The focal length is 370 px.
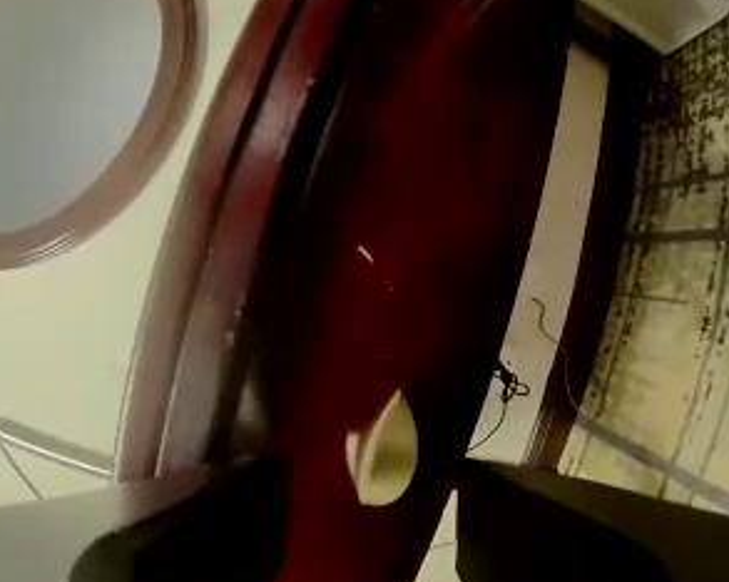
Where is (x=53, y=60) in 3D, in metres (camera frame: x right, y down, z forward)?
(-0.631, -0.456, 0.553)

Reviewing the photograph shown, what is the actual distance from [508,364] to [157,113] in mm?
858

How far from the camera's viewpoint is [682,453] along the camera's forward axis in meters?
0.515

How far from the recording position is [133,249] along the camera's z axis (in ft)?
2.054

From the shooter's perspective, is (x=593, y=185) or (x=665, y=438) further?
(x=593, y=185)

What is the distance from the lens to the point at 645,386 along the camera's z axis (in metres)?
0.639

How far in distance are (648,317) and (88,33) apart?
4.244 ft

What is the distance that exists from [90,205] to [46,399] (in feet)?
1.315

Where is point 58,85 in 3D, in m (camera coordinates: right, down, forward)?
(-0.608, -0.398, 0.562)

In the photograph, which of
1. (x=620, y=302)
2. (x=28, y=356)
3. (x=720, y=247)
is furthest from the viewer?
(x=620, y=302)

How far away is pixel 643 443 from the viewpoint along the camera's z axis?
1.983ft

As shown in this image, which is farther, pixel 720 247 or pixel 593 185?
pixel 593 185

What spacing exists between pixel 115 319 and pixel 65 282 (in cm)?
12.5

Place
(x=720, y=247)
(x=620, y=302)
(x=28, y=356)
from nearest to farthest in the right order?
1. (x=720, y=247)
2. (x=28, y=356)
3. (x=620, y=302)

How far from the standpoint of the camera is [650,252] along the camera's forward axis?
708 mm

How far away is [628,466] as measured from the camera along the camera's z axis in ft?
2.030

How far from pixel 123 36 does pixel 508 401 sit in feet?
3.613

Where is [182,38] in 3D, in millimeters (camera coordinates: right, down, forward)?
(-349, -476, 589)

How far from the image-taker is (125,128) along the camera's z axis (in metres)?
0.595

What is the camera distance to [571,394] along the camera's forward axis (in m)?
0.803

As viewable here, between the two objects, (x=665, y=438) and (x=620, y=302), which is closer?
(x=665, y=438)

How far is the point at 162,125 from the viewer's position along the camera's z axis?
23.72 inches

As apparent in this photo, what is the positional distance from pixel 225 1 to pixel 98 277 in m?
0.591
